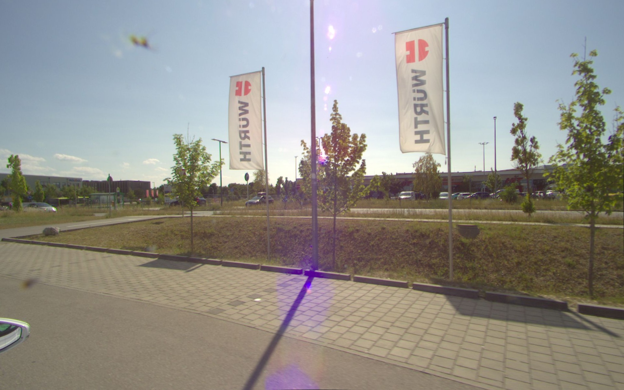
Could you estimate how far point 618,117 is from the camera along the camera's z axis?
7267 millimetres

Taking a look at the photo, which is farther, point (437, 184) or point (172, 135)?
point (437, 184)

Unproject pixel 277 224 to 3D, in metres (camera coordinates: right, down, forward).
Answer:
(-1.76, 1.14, 15.90)

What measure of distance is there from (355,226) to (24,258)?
36.2ft

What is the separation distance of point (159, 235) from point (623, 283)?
17290mm

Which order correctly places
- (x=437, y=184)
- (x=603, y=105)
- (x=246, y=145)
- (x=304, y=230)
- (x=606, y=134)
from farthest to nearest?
(x=437, y=184), (x=304, y=230), (x=246, y=145), (x=603, y=105), (x=606, y=134)

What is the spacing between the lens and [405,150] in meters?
10.4

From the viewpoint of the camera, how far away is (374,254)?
12174 millimetres

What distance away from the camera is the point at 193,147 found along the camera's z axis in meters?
13.5

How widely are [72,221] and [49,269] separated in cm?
1503

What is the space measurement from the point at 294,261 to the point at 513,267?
7.81 m

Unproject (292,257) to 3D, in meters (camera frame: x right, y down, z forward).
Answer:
(-0.86, 2.33, 13.66)

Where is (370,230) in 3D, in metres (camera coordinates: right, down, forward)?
(2.46, 1.19, 13.37)

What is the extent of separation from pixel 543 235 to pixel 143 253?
1267 cm

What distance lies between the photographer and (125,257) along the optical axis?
28.2 feet

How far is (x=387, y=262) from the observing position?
38.4 ft

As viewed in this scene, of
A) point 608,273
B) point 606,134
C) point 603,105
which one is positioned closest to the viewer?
point 606,134

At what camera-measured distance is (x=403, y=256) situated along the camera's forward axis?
38.1ft

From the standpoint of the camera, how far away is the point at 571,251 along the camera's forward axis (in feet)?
32.5

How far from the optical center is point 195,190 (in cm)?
1331

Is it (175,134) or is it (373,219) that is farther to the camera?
(373,219)

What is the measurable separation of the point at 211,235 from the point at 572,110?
48.6ft

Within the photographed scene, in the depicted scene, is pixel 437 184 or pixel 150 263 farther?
pixel 437 184
